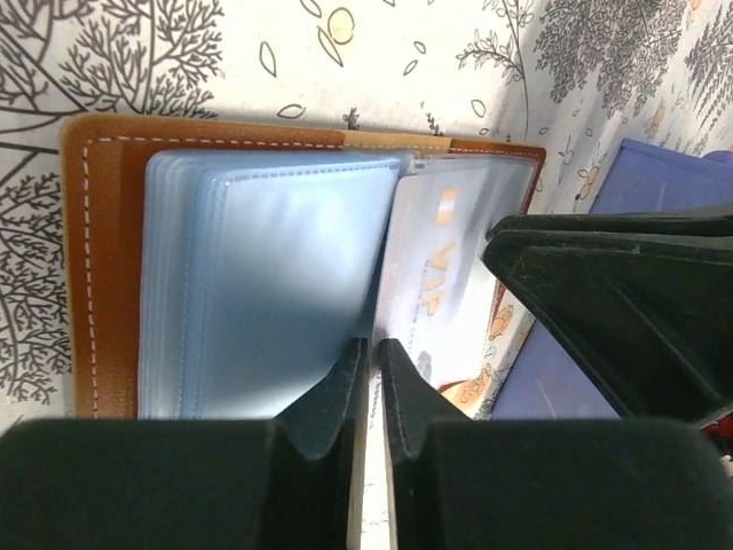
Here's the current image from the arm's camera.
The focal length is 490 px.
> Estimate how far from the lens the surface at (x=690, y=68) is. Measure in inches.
I'd say 9.7 in.
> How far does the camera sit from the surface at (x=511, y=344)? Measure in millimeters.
It's roughly 254 mm from the lens.
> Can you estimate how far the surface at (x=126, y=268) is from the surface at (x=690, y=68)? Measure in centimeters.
28.2 cm
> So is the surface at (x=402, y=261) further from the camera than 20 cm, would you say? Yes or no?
No
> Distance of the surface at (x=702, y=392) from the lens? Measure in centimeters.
That's 13.5 cm.
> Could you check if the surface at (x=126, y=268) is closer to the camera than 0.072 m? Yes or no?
No
